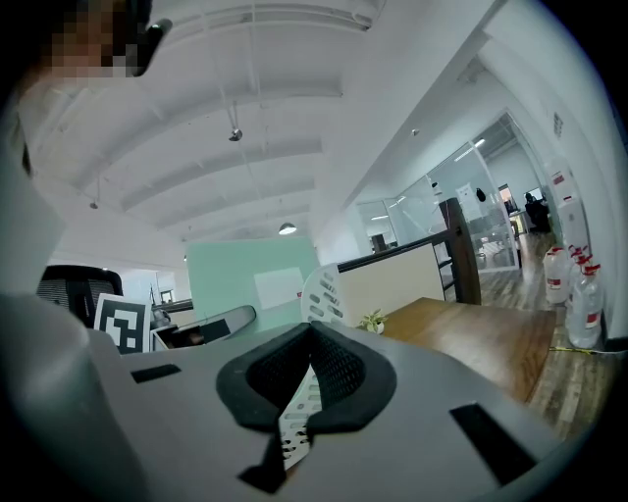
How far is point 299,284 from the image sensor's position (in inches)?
10.95

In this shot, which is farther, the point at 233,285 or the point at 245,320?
the point at 233,285

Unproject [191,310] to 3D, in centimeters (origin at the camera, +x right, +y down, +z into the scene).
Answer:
(-58.6, 29.8, 56.7)

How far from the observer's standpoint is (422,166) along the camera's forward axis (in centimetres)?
265.7

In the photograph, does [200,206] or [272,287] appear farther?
[200,206]

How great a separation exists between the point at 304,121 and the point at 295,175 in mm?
1654

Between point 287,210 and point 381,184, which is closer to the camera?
point 381,184

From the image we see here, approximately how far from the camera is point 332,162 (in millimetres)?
2896

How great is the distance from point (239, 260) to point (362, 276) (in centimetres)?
58.8

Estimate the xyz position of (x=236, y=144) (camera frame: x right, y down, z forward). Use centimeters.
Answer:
(-150.5, -205.8, 237.9)

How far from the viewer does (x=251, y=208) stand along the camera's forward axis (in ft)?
14.965

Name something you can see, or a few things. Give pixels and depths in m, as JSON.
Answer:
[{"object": "small plant", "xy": [372, 320], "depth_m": 0.485}, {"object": "file holder", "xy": [318, 289], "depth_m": 0.263}, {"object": "folder", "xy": [246, 278], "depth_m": 0.231}]

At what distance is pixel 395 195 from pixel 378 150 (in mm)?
2681

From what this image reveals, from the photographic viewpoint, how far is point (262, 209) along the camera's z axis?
190.20 inches

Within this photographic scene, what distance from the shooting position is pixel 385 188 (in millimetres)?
3663

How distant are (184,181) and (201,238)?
2.781 meters

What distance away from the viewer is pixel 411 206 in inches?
135.47

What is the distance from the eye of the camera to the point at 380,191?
3.660 m
